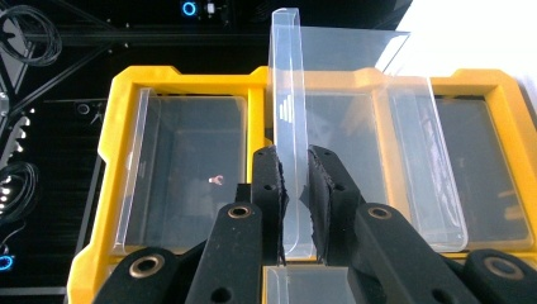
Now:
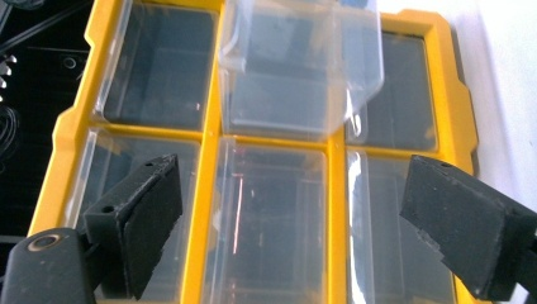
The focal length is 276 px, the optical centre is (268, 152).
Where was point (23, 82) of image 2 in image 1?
[41, 132]
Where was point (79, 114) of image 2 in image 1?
[97, 255]
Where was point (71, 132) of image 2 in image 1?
[89, 281]
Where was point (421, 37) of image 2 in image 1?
[480, 97]
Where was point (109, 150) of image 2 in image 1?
hidden
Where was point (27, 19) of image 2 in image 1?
[42, 75]
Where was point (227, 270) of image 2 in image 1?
out of view
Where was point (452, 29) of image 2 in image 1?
[521, 86]
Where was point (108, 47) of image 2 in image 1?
[125, 162]
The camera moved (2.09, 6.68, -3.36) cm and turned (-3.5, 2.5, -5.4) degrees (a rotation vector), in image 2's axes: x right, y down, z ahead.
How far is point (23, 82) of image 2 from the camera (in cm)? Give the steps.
In image 1: (41, 132)
Lens distortion: small
Corrected for the turn = (41, 132) rotated by (3.5, -2.5, 5.4) degrees = (22, 91)
Disparity in y = 91 - 82 = 9 px, too small to triangulate
Estimated depth ≈ 201.3 cm
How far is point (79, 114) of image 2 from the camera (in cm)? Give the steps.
In image 1: (97, 255)
Lens distortion: small
Corrected for the turn = (97, 255) rotated by (3.5, -2.5, 5.4) degrees = (75, 222)
Disparity in y = 222 - 114 = 108 px
Pixels from centre = 222 - 152 = 70 px
Depth = (focal length * move down - pixels from centre * move ahead) / disparity = (276 * 6.68 - 70 * (-3.36)) / 108 = (1843.68 - (-235.2)) / 108 = 2078.88 / 108 = 19.2 cm
